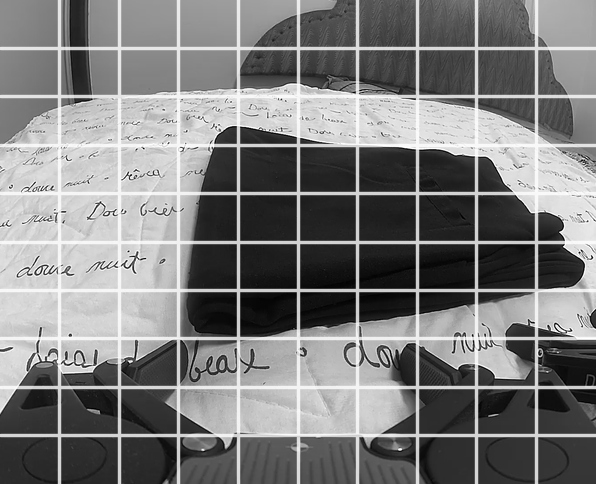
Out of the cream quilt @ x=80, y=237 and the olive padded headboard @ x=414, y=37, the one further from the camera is the olive padded headboard.
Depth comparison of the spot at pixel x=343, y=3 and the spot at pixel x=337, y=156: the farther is the spot at pixel x=343, y=3.
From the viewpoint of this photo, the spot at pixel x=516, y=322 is 15.9cm away.
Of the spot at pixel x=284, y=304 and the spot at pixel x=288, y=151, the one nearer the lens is the spot at pixel x=284, y=304.
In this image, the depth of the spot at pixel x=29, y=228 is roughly 19.2cm.
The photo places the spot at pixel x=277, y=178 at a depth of 22.5cm.
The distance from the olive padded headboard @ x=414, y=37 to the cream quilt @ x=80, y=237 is 155.9cm.
